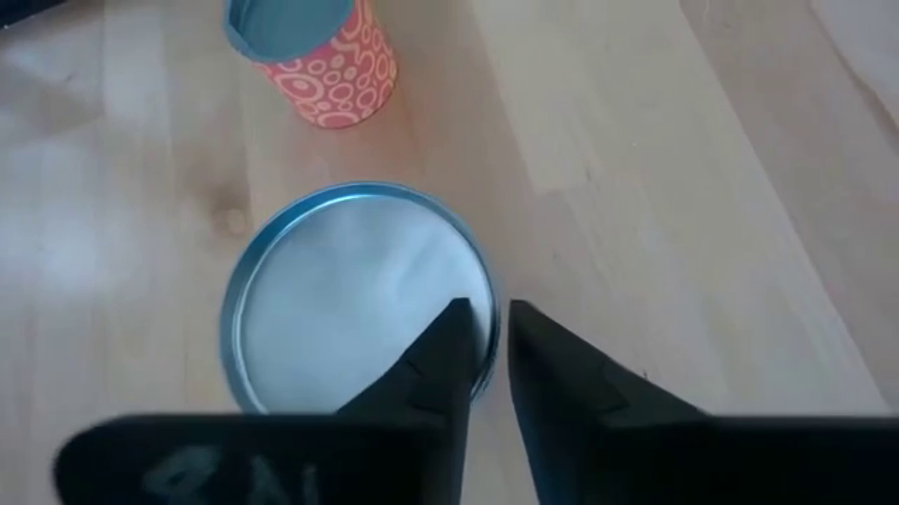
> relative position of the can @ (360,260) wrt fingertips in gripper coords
Left: 3.3 cm / up: 1.3 cm / forward: 1.1 cm.
